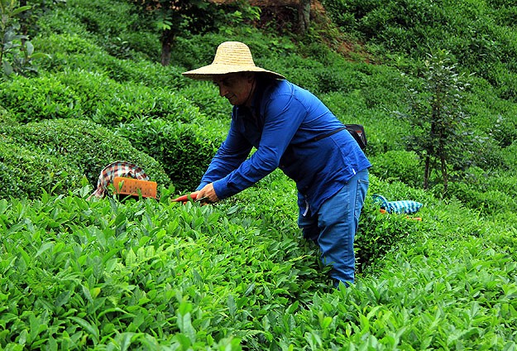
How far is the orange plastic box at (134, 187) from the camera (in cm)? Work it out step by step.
Edges: (112, 185), (156, 189)
Actual span ≈ 28.2 cm
Apparent span = √((156 - 112)² + (189 - 185)²) = 44 px
Focal length ≈ 600 px
Distance from the camera = focal length × actual span / apparent span = 600 × 28.2 / 44 = 384.5 cm
